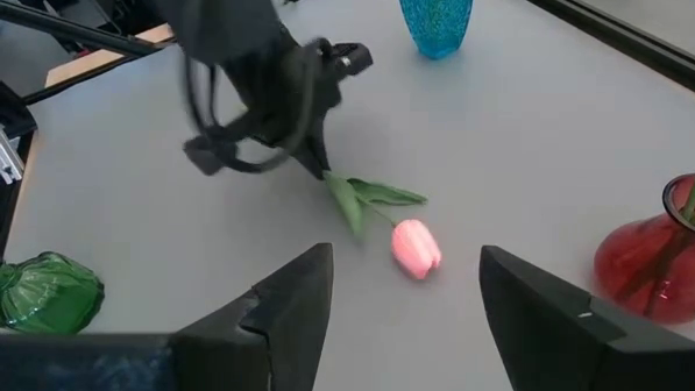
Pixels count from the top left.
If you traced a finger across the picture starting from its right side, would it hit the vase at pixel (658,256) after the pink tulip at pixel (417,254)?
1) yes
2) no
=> 2) no
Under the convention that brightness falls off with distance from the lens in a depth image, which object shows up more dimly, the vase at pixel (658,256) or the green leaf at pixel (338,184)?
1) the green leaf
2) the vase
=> 1) the green leaf
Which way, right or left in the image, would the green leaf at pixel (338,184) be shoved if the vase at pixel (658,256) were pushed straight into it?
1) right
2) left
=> 2) left
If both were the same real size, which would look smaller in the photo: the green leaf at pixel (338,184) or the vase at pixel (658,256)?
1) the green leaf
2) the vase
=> 1) the green leaf
